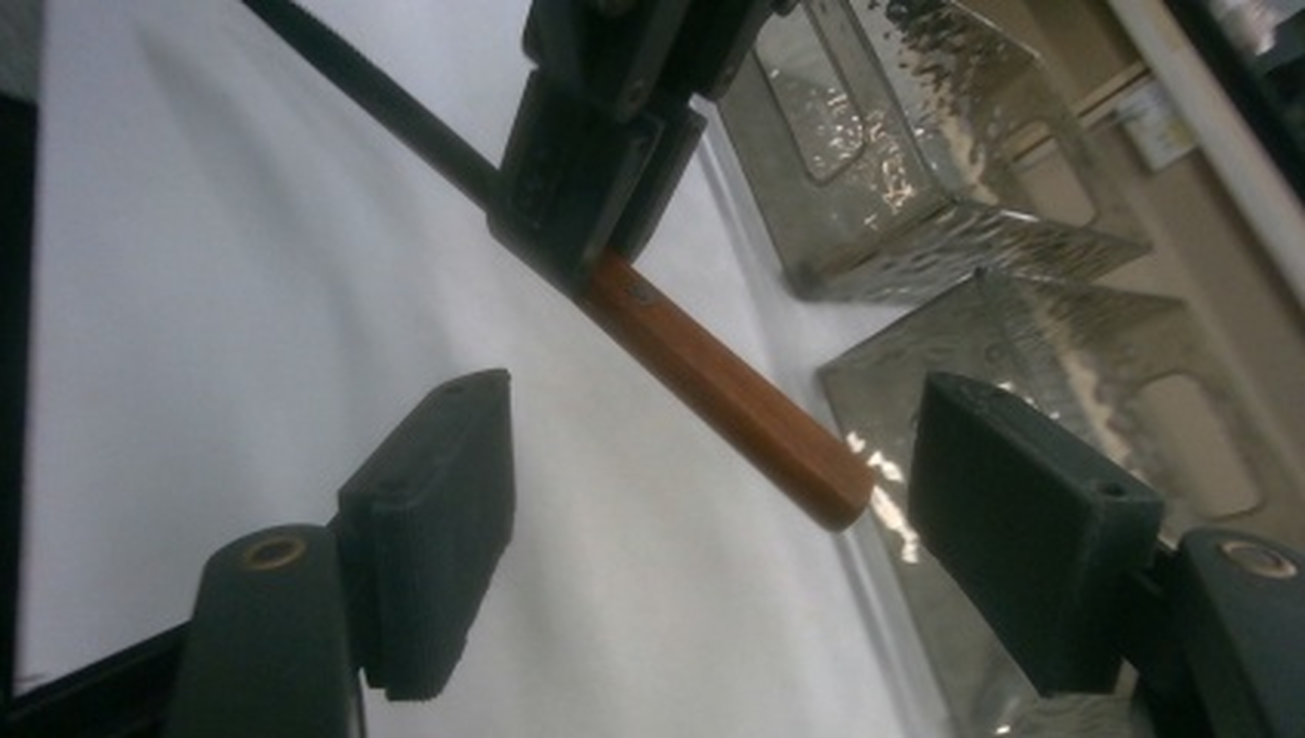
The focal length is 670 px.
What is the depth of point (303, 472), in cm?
14.7
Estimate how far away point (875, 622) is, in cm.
23.4
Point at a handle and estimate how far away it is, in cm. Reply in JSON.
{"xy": [795, 453], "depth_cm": 13.2}
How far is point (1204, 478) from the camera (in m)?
0.378
